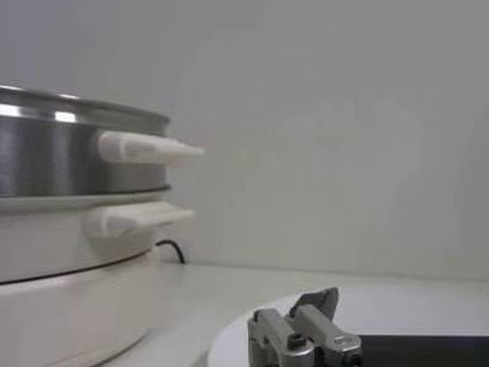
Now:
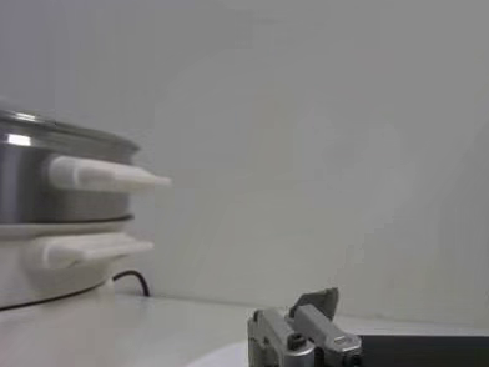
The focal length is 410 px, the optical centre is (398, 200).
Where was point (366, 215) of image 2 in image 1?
[385, 178]
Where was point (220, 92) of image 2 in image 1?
[236, 63]
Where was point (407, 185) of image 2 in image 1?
[424, 146]
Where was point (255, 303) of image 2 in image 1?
[283, 266]
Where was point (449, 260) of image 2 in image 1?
[468, 218]
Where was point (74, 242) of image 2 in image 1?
[126, 211]
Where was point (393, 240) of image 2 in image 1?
[412, 201]
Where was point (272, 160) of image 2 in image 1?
[291, 128]
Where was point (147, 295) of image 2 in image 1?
[183, 262]
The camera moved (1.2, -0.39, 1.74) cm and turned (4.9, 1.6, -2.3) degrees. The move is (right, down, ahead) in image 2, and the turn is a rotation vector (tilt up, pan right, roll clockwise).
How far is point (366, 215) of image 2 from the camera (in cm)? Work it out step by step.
Match in image 1: (385, 178)
Lens distortion: small
Corrected for the turn = (385, 178) rotated by (-4.9, -1.6, 2.3) degrees = (374, 212)
Disparity in x = 374 - 366 = 8 px, too small to triangulate
Estimated depth ≈ 68.9 cm
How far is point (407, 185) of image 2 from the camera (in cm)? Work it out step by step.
Match in image 1: (424, 146)
Lens distortion: small
Corrected for the turn = (424, 146) rotated by (-4.9, -1.6, 2.3) degrees = (414, 182)
Disparity in x = 414 - 407 = 7 px, too small to triangulate
Estimated depth ≈ 69.1 cm
